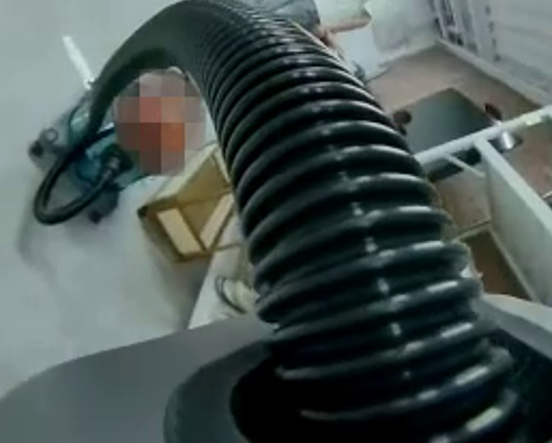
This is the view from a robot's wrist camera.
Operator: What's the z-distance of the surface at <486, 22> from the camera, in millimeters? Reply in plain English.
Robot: The depth of the surface at <486, 22> is 3115 mm.
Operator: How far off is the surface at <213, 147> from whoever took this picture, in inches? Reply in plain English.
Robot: The depth of the surface at <213, 147> is 69.0 in.
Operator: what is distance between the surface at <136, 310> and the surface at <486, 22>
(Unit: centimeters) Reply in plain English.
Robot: Going straight from the surface at <136, 310> to the surface at <486, 22> covers 466.6 cm.
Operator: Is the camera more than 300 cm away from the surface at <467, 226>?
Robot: no
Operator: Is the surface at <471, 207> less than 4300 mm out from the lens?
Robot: yes
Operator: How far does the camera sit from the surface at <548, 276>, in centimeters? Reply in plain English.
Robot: The range from the camera to the surface at <548, 276> is 97.2 cm.
